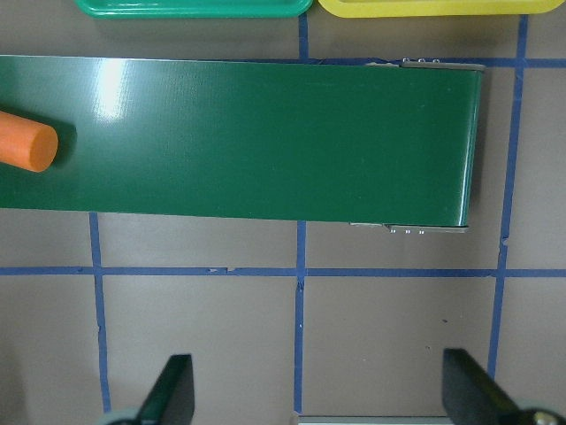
spatial distance the surface at 274,378 to the surface at 433,29 (centimeters): 44.7
more distant: the surface at 550,240 or the surface at 308,97: surface at 550,240
farther from camera (the surface at 454,371 vs the surface at 130,192): surface at 130,192
